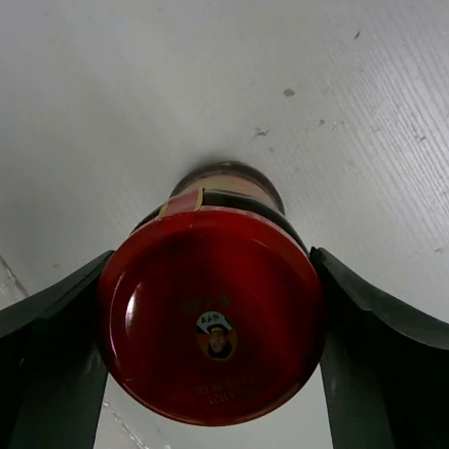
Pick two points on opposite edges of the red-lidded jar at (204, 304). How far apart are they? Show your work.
Physical size: about 6.3 cm
Edges: (101, 355), (306, 254)
Apparent size = sqrt((306 - 101)^2 + (355 - 254)^2) = 229 px
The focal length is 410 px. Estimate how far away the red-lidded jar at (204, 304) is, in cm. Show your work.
Distance from the camera = focal length * physical size / apparent size = 410 * 6.3 / 229 = 11.3 cm
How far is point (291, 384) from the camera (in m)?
0.11
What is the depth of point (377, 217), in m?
0.24
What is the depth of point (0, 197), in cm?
24.8
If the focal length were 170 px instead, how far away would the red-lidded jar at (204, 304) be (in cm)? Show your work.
Distance from the camera = focal length * physical size / apparent size = 170 * 6.3 / 229 = 4.7 cm
